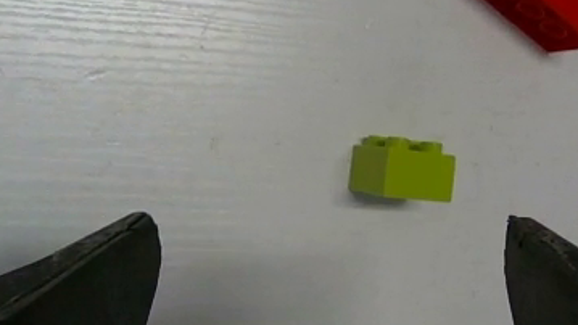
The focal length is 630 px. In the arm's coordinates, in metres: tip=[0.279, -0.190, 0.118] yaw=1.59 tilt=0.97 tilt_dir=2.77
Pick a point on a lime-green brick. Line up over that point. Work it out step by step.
Lime-green brick: pixel (393, 168)
Where the gripper would land: (205, 197)
Gap right in the image ≈ 0.063 m
Gap up in the image ≈ 0.012 m
Image right, in the arm's axes = (cos(yaw), sin(yaw)) = (cos(1.59), sin(1.59)) = (-0.019, 1.000)
Image up, in the arm's axes = (-sin(yaw), cos(yaw)) = (-1.000, -0.019)
Move = gap right * image right + gap up * image up = 0.063 * (-0.019, 1.000) + 0.012 * (-1.000, -0.019) = (-0.013, 0.063) m
New position = tip + move = (0.279, -0.190) + (-0.013, 0.063) = (0.266, -0.127) m
Distance to move = sqrt((-0.013)^2 + 0.063^2) = 0.064 m
Already lined up (within 0.02 m)? 0.064 >= 0.02, so no
